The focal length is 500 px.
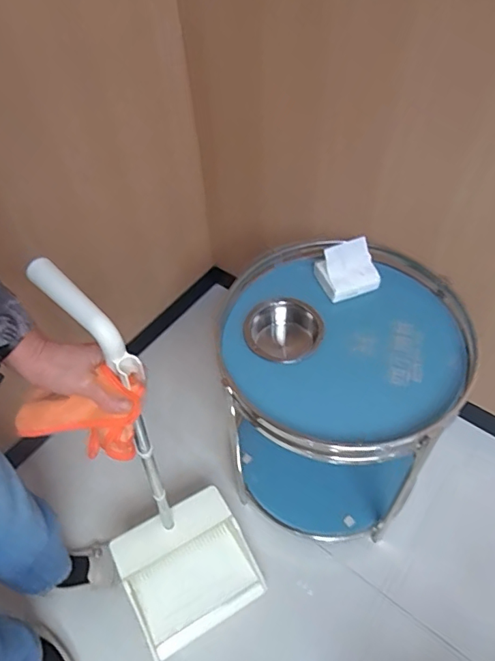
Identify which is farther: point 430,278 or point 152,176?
point 152,176

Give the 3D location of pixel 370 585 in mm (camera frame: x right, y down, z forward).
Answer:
(280, 579, 1136)

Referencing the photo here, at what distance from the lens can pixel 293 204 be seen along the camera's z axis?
1.36 meters

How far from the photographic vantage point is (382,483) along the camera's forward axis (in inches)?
46.94

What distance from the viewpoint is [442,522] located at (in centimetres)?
124.3

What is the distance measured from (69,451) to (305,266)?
75.9 cm

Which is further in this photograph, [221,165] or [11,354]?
[221,165]

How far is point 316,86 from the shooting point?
108.2cm

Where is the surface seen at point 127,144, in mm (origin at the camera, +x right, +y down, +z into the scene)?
(-269, -418, 1124)

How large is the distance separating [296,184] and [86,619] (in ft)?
3.78

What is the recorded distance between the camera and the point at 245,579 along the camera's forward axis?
107.2cm

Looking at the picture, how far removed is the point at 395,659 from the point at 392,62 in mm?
1200

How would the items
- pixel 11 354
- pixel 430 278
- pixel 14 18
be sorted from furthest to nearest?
1. pixel 430 278
2. pixel 14 18
3. pixel 11 354

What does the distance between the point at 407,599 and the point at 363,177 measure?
37.70 inches

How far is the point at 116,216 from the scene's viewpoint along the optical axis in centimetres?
121.7

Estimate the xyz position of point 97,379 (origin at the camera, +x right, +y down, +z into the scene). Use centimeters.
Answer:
(-15.7, 5.1, 52.5)

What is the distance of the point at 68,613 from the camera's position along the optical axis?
3.682 feet

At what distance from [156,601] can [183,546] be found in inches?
4.57

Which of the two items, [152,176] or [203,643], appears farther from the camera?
[152,176]

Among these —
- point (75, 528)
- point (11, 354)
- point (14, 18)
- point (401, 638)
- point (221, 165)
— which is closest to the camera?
point (11, 354)

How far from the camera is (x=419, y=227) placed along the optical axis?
3.452ft

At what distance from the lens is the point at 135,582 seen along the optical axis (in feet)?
3.41

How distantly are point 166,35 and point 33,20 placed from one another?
279 millimetres
